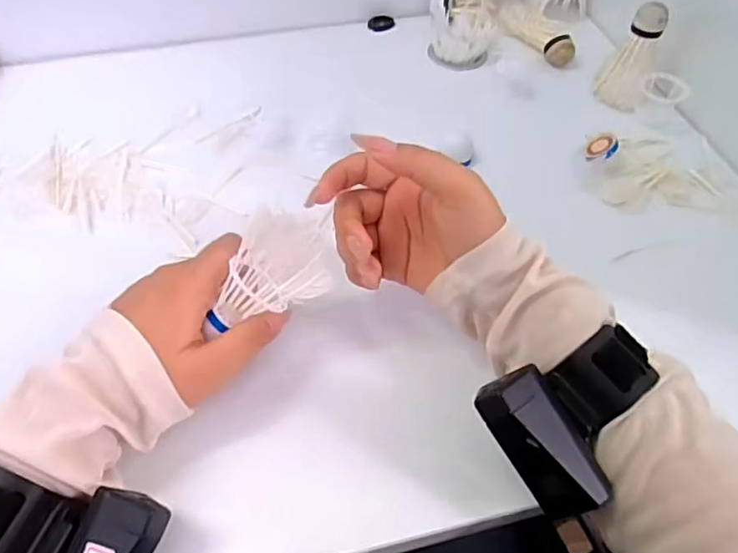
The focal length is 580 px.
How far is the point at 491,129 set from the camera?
1.629 feet

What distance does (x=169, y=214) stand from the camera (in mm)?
435

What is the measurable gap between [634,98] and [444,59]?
0.583 ft

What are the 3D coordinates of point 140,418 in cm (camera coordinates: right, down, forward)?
(-11.7, 7.3, 29.8)

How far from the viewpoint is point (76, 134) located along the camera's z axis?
49.0 centimetres

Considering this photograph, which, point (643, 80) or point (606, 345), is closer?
point (606, 345)

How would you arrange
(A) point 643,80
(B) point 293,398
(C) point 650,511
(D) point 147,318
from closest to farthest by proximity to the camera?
(C) point 650,511, (D) point 147,318, (B) point 293,398, (A) point 643,80

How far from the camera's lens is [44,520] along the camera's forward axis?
0.868 ft

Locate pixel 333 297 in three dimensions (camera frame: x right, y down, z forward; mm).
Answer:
(-24, 14, 393)

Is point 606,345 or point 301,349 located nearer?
point 606,345

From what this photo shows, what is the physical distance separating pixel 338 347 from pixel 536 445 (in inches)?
5.64

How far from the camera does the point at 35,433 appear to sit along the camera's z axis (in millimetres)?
267

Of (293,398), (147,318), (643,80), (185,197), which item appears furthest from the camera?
(643,80)

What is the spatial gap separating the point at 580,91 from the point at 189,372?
1.431ft

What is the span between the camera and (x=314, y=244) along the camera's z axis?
0.343 m

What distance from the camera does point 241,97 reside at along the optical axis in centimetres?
51.8

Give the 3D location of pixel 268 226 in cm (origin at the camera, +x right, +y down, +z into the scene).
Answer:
(-5.9, -2.9, 33.9)

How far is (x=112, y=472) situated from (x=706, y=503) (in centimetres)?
29.0

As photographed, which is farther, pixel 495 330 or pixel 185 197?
pixel 185 197

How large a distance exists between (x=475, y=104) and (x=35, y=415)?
1.364 feet

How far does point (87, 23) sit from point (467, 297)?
0.766 metres

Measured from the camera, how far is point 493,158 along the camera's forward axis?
485 millimetres

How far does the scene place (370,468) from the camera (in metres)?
0.334
